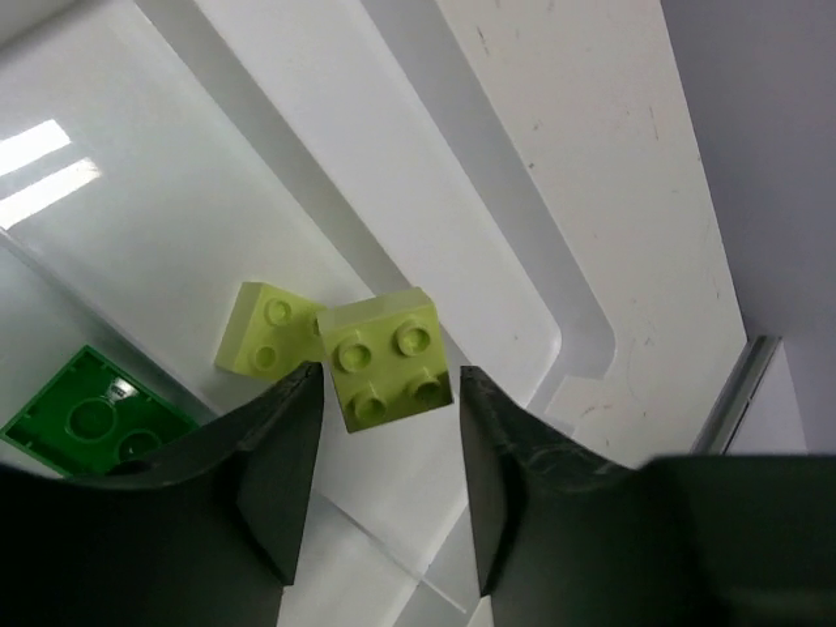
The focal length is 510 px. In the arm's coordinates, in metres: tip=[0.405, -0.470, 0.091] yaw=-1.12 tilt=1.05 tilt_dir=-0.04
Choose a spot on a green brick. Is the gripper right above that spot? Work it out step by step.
Green brick: pixel (384, 345)
Spot straight below the gripper: (389, 376)
Offset right in the picture ~ -0.002 m
Offset up in the picture ~ 0.009 m
Picture right, in the arm's axes = (cos(yaw), sin(yaw)) = (cos(-1.12), sin(-1.12)) = (0.436, -0.900)
Picture up, in the arm's axes = (-sin(yaw), cos(yaw)) = (0.900, 0.436)
Move = offset right * picture right + offset up * picture up = -0.002 * (0.436, -0.900) + 0.009 * (0.900, 0.436) = (0.007, 0.006) m
New position = tip + move = (0.405, -0.470) + (0.007, 0.006) = (0.412, -0.464) m
Distance to move = sqrt(0.007**2 + 0.006**2) = 0.009 m
Lined up (within 0.02 m)? 0.009 < 0.02, so yes
